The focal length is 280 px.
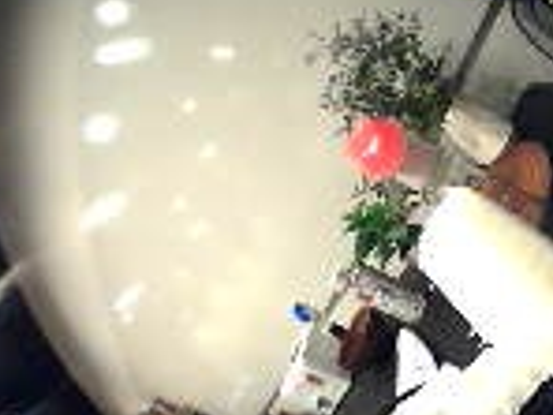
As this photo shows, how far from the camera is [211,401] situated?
5.992ft

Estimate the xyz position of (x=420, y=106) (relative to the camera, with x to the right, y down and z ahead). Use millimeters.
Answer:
(233, -179, 439)

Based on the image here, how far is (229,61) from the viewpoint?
835mm

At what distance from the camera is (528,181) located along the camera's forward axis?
31.2 cm

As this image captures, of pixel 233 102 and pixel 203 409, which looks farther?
pixel 203 409

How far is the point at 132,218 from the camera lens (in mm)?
1266

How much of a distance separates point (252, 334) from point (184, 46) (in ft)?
4.054

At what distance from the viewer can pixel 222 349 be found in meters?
1.453

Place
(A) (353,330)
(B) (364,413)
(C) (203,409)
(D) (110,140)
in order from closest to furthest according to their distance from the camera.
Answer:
(B) (364,413) < (A) (353,330) < (D) (110,140) < (C) (203,409)

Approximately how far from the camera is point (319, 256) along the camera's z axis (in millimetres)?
1004

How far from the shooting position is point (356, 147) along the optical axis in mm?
165

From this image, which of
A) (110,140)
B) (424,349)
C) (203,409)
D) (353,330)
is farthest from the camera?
(203,409)

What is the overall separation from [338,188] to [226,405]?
6.056 ft

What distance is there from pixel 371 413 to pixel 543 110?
72.5 centimetres

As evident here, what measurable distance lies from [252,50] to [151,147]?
53.1 cm

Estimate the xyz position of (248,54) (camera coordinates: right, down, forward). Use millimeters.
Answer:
(-89, -452, 809)

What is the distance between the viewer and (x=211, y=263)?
1205 mm

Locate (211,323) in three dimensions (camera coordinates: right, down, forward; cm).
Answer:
(-35.3, 58.6, 138.4)

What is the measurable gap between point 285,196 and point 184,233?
1.622ft

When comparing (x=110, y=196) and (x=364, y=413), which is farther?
(x=110, y=196)

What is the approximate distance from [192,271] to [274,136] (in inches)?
28.85

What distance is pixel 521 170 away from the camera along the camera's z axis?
34.4 centimetres
